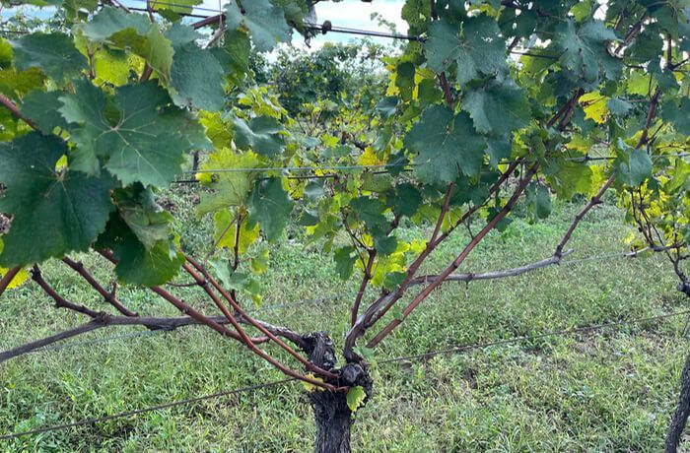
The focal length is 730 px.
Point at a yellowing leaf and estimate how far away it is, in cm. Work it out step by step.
Position in the image: (230, 231)
Edges: (213, 221), (253, 242)
Size in pixels = √((253 − 213)² + (242 − 221)²) = 45 px
Actual size ≈ 7.5 cm
Distance from the camera = focal length × actual size ÷ size in pixels = 730 × 7.5 ÷ 45 = 121.7 cm
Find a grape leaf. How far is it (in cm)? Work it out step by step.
Position in the image: (129, 131)
Edges: (65, 96), (182, 161)
Size in pixels = √((182 − 65)² + (161 − 96)²) = 134 px
Actual size ≈ 14.2 cm
Distance from the camera = focal length × actual size ÷ size in pixels = 730 × 14.2 ÷ 134 = 77.4 cm
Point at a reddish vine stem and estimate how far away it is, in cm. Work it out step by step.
Position in the image: (412, 270)
Edges: (343, 351), (520, 158)
Size in pixels = √((520 − 343)² + (351 − 158)²) = 262 px
Actual size ≈ 49.5 cm
Distance from the camera = focal length × actual size ÷ size in pixels = 730 × 49.5 ÷ 262 = 137.9 cm
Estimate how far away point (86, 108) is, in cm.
75.5
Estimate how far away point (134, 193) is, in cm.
83.7
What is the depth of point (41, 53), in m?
0.79
